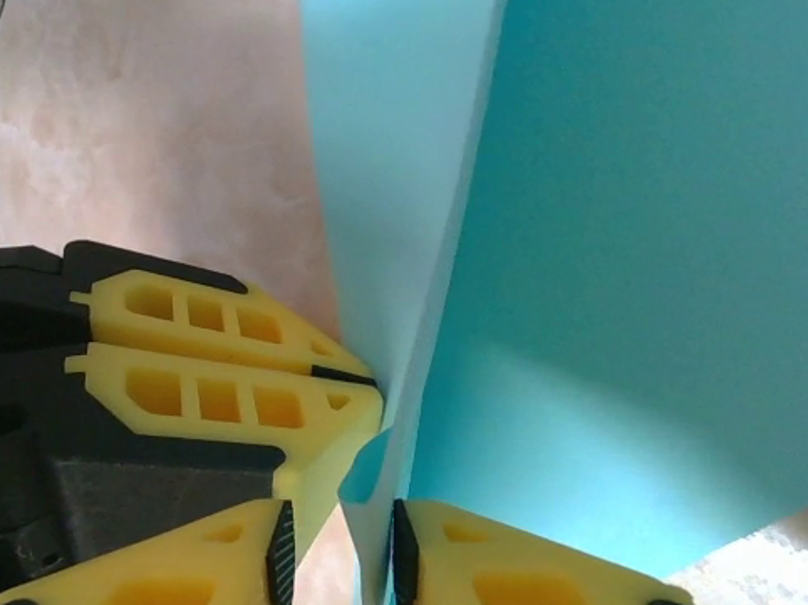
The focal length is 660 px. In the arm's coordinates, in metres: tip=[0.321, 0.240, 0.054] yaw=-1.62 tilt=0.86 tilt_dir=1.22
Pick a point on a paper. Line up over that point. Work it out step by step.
Paper: at (644, 210)
Spot straight below the gripper: (518, 436)
Gap right in the image ≈ 0.020 m
Gap up in the image ≈ 0.043 m
Image right, in the arm's axes = (cos(yaw), sin(yaw)) = (cos(-1.62), sin(-1.62)) = (-0.049, -0.999)
Image up, in the arm's axes = (-sin(yaw), cos(yaw)) = (0.999, -0.049)
Move = gap right * image right + gap up * image up = 0.020 * (-0.049, -0.999) + 0.043 * (0.999, -0.049) = (0.042, -0.022) m
Target = tip + move = (0.321, 0.240) + (0.042, -0.022) = (0.363, 0.218) m
Length of the move = sqrt(0.042^2 + (-0.022)^2) = 0.047 m
Lined up before moving (within 0.02 m)? 0.047 >= 0.02, so no
